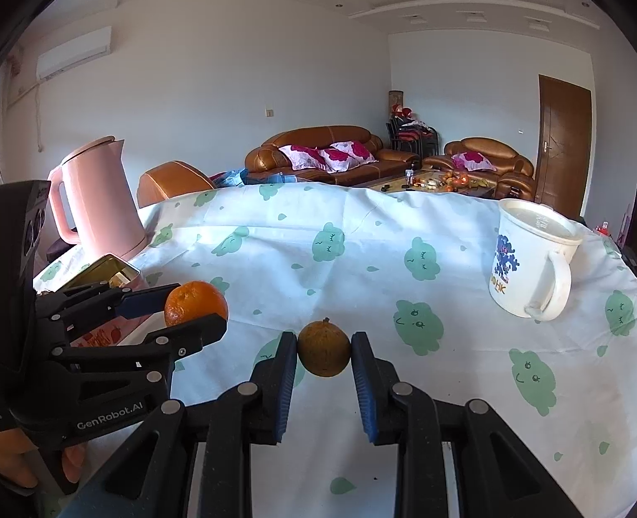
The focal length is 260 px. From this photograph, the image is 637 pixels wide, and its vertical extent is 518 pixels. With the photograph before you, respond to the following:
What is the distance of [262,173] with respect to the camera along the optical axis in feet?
7.742

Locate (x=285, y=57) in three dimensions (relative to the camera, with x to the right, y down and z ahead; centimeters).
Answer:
(-41.3, -246.4, 240.6)

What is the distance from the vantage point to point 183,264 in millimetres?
334

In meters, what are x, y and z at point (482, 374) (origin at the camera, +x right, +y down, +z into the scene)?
(0.124, 0.085, 0.150)

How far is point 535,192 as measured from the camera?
2178mm

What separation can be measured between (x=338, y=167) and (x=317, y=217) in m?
2.341

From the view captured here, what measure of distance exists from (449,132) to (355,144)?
1793mm

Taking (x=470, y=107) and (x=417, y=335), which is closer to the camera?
(x=417, y=335)

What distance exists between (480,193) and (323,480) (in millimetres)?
2086

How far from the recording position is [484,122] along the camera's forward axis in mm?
2871

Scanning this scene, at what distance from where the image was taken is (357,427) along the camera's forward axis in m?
0.133

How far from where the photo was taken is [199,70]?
1.880 metres

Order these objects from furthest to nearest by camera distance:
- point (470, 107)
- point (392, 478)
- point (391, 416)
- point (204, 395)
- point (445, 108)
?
1. point (445, 108)
2. point (470, 107)
3. point (204, 395)
4. point (392, 478)
5. point (391, 416)

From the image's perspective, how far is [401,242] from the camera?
312mm

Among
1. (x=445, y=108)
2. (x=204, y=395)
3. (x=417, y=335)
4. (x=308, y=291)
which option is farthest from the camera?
(x=445, y=108)

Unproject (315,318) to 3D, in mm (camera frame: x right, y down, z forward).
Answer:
(-3, 52, 223)

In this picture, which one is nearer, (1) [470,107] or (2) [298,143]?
(2) [298,143]

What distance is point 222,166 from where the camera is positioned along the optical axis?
2.473 m

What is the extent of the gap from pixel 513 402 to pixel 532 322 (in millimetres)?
103

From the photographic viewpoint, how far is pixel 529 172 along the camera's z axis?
2390 millimetres

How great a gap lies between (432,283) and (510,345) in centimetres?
10.9

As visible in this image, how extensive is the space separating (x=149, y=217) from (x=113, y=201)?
0.130 m

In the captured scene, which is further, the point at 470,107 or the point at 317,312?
the point at 470,107
